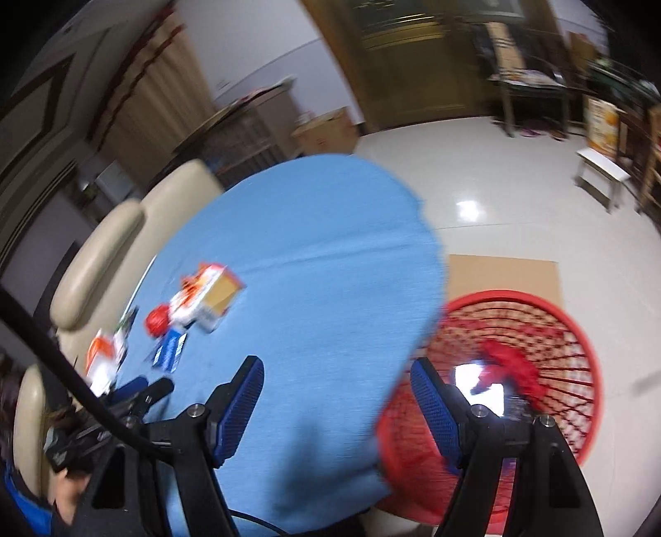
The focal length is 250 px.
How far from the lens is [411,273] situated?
0.252 m

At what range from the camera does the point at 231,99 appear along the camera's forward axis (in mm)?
2016

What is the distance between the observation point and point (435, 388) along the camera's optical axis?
0.088 metres

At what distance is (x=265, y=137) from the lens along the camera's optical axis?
1.785 m

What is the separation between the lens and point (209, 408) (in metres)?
0.077

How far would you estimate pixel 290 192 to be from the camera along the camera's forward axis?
19.79 inches

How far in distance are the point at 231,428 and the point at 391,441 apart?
188 millimetres

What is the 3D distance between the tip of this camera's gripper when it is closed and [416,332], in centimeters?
11.9

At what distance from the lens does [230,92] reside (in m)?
1.940

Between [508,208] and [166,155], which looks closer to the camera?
[508,208]

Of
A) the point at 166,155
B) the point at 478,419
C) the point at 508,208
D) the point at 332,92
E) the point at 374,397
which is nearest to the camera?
the point at 478,419

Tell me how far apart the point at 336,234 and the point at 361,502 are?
0.338m

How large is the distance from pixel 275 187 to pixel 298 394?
0.492m

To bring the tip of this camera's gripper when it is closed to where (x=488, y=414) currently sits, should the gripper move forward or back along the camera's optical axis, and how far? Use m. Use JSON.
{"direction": "back", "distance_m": 0.061}

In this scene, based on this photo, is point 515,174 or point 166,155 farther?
point 166,155

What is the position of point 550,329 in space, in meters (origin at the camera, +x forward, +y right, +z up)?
(0.206, 0.243, -0.043)

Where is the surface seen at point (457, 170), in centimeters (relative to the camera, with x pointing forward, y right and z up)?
(131.0, 76.6, 74.7)

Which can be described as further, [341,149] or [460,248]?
[341,149]

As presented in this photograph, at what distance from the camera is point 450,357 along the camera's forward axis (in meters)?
0.295

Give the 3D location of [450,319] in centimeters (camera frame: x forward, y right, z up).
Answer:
(26.4, 13.1, -3.3)

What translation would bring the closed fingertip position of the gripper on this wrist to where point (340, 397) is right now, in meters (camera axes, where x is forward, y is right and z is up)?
(0.073, 0.004, -0.054)

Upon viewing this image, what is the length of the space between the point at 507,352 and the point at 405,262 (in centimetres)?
17.7

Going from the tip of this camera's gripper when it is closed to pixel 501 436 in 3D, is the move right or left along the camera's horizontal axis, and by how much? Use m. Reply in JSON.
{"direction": "right", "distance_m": 0.051}

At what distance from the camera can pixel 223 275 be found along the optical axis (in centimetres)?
32.7

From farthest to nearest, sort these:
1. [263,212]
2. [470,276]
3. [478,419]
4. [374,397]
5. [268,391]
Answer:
[263,212]
[470,276]
[268,391]
[374,397]
[478,419]

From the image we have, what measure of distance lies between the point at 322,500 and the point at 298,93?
9.163 ft

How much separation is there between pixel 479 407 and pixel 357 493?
0.223 metres
